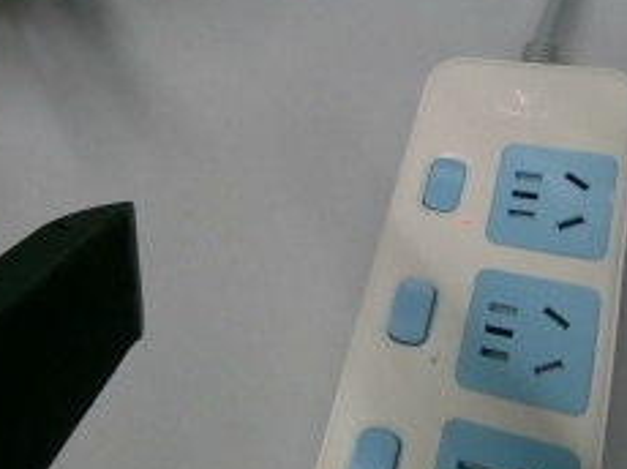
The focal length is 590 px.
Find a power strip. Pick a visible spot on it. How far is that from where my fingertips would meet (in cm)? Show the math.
Where the fingertips would meet: pixel (408, 211), depth ≈ 11.2 cm
Power strip: pixel (470, 415), depth ≈ 15.5 cm
Ahead = object depth - fingertip depth = 15.5 - 11.2 = 4.3 cm
Right of the fingertips ≈ 2.0 cm
Down from the fingertips ≈ 5.6 cm
Distance = sqrt(ahead^2 + right^2 + down^2) = sqrt(4.3^2 + 2.0^2 + 5.6^2) = 7.3 cm
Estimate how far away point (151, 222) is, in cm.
24.7
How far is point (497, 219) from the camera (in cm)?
17.8
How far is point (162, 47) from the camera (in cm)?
29.7
